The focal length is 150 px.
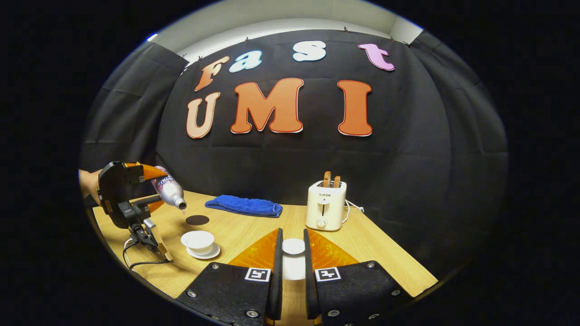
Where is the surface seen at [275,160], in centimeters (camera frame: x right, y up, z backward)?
(-7.4, 3.4, -66.5)

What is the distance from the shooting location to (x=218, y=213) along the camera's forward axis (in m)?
0.538

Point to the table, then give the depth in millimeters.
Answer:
[362,240], 336 millimeters

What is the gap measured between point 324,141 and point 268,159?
0.270 metres

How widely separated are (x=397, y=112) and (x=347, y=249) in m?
0.637

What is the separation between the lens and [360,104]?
1.697 ft

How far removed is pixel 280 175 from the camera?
2.218 feet

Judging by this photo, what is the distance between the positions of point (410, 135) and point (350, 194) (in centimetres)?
42.5

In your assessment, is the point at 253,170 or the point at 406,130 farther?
the point at 253,170

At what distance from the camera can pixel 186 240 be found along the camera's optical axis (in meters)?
0.221

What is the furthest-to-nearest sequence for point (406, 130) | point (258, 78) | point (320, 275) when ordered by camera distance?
point (258, 78), point (406, 130), point (320, 275)

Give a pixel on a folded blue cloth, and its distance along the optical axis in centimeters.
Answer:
[244,206], 60.4 centimeters

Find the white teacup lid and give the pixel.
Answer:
(293,246)

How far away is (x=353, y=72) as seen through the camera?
0.501 meters

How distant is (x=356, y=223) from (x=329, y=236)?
0.464 feet

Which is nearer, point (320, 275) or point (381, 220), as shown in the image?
point (320, 275)

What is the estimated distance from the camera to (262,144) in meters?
0.666

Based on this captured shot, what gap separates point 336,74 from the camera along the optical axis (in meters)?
0.526

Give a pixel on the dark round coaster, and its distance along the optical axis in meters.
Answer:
(198, 220), 0.435 meters

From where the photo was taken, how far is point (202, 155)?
0.746 m

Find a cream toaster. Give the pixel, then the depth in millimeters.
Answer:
(326, 206), 414 millimeters

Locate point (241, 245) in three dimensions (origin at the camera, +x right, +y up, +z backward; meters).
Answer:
(-0.141, -0.250, -0.332)

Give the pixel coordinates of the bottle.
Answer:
[169, 190]
